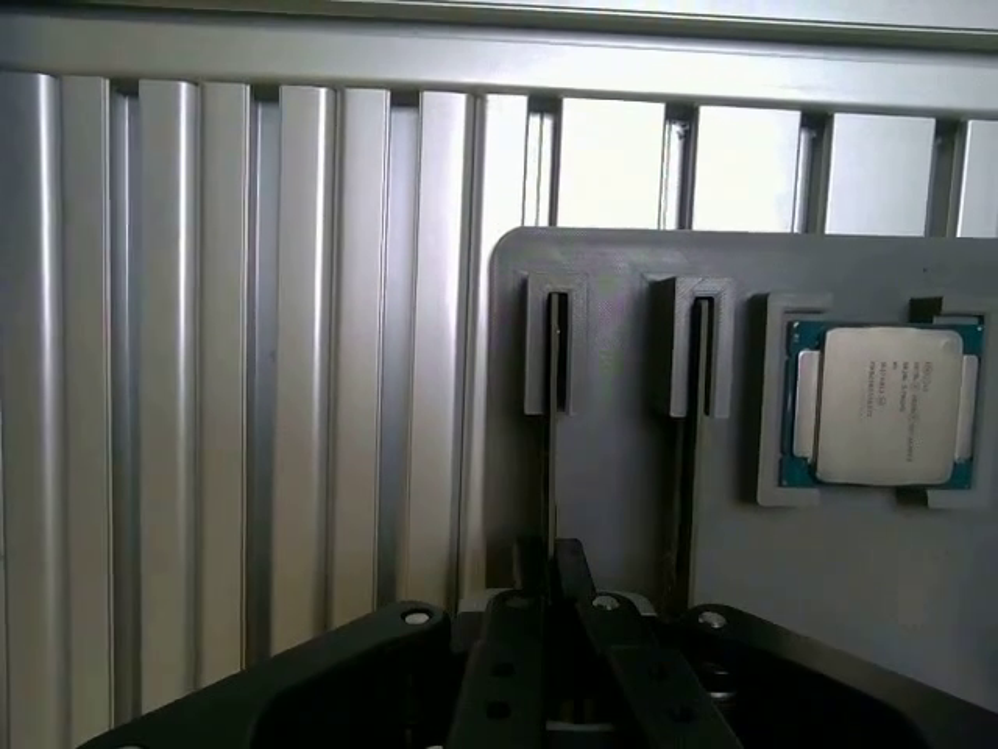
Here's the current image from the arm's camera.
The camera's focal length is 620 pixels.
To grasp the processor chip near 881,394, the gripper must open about 50 millimeters.
